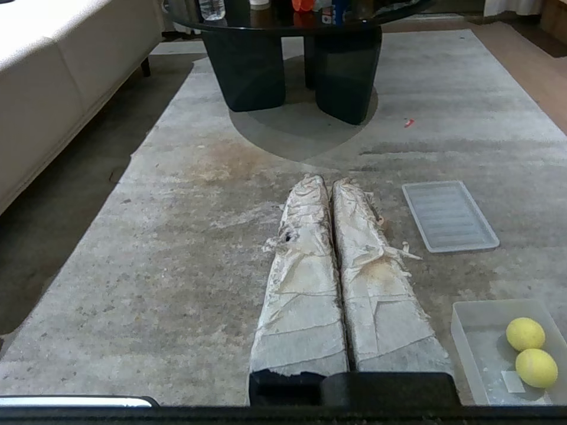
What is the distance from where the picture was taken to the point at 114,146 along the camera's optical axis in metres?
1.465

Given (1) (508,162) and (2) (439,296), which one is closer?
(2) (439,296)

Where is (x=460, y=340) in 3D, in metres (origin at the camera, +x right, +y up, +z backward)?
(0.361, -0.262, -0.758)

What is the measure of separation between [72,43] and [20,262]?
2.299 ft

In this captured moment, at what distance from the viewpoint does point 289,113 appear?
61.37 inches

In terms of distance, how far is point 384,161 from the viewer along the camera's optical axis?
1.255 metres

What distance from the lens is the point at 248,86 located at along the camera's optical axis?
1.510m

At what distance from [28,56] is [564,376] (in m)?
1.451

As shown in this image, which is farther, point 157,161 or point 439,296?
point 157,161

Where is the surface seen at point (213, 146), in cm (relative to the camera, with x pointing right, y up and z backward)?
(-25.7, 24.4, -140.7)

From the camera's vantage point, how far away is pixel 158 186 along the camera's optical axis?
4.101 ft

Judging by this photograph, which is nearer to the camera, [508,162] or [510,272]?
[510,272]

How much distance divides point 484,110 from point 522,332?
3.418ft

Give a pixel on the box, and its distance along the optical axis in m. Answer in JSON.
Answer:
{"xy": [472, 349], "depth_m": 0.752}

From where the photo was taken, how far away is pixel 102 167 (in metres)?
1.358

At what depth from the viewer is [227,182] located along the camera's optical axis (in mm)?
1237

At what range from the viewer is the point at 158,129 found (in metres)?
1.538

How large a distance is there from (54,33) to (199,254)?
32.31 inches
